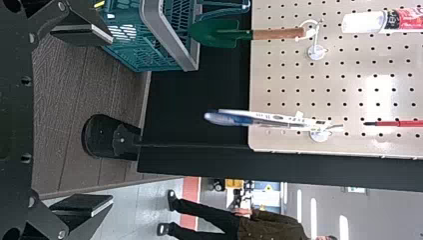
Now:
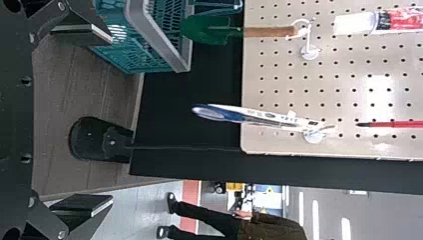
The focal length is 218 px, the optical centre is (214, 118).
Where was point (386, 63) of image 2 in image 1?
[391, 63]
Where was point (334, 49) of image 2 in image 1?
[341, 49]
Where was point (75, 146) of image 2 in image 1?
[87, 143]
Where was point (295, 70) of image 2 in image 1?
[302, 70]
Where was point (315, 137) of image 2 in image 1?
[322, 136]
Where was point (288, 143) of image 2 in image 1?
[295, 142]
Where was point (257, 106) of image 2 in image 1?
[265, 105]
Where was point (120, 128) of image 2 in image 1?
[129, 126]
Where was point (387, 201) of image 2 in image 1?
[385, 199]
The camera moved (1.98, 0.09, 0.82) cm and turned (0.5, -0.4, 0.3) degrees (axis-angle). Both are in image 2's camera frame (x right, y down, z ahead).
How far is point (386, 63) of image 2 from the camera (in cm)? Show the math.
In image 1: (391, 63)
Lens distortion: small
Corrected for the turn = (391, 63) rotated by (-0.5, 0.4, -0.3) degrees = (393, 64)
Shift in x = 393 - 386 = 7 px, too small to triangulate
Estimated depth ≈ 41.1 cm
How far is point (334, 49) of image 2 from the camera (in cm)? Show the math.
In image 1: (341, 49)
Lens distortion: small
Corrected for the turn = (341, 49) rotated by (-0.5, 0.4, -0.3) degrees = (342, 50)
Shift in x = 342 - 334 = 8 px, too small to triangulate
Estimated depth ≈ 44.0 cm
